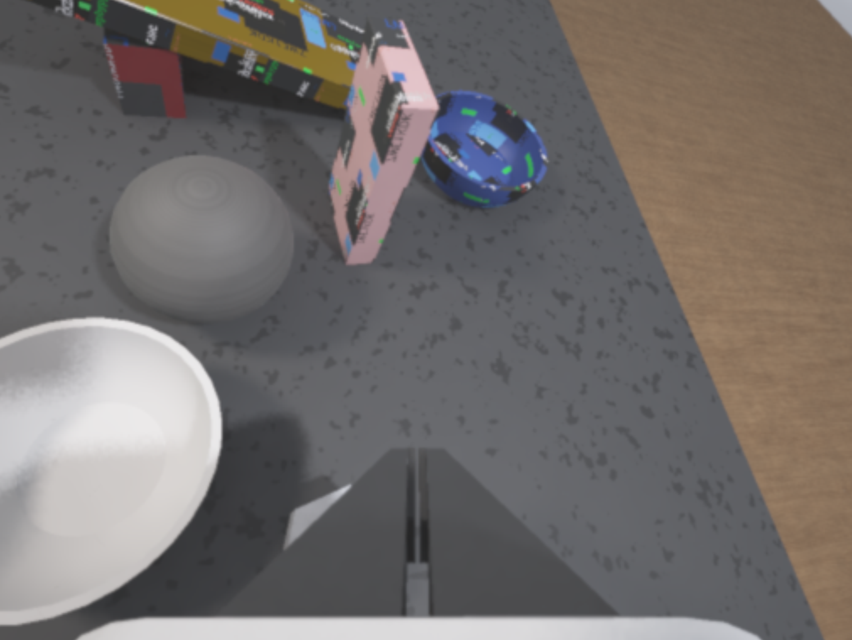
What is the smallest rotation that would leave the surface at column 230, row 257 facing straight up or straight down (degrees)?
48

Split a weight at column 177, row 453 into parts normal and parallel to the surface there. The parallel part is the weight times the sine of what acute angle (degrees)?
44

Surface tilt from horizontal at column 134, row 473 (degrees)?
0

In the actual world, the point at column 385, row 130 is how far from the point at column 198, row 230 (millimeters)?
80

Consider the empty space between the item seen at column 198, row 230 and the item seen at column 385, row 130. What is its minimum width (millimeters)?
33

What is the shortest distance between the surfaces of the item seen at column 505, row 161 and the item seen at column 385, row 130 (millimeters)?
48

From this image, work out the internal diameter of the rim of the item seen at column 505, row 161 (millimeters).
83

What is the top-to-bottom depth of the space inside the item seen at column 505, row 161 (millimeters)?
27

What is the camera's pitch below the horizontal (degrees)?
58

